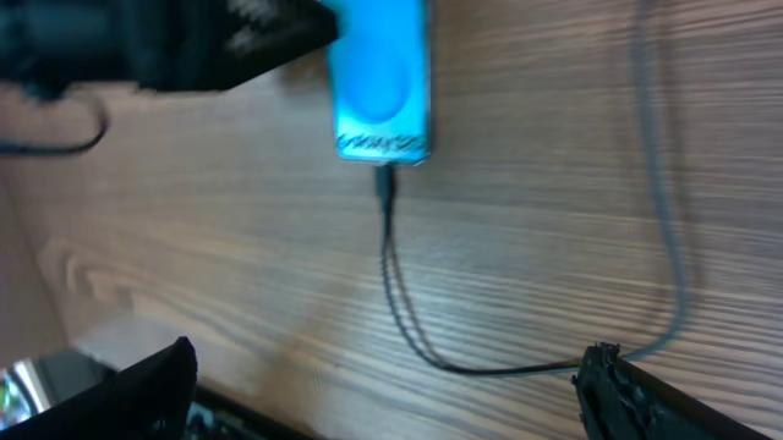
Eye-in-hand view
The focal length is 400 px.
Are the gripper and the phone at (379, 54) aligned to within 2.6 cm? Answer in JSON. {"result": false}
Robot, how far forward along the gripper's axis is the phone at (379, 54) from your fingertips (cm)? Answer in JSON. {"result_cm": 18.3}
